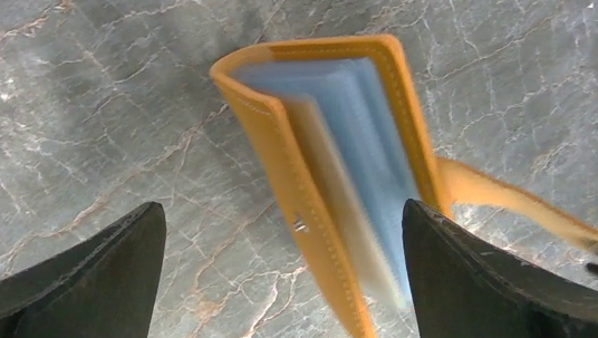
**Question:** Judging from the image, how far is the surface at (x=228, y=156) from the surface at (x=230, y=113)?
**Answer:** 18 mm

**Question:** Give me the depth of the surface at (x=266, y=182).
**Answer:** 209 mm

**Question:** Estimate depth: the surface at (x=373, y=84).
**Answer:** 136 mm

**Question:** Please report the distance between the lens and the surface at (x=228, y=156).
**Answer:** 199 mm

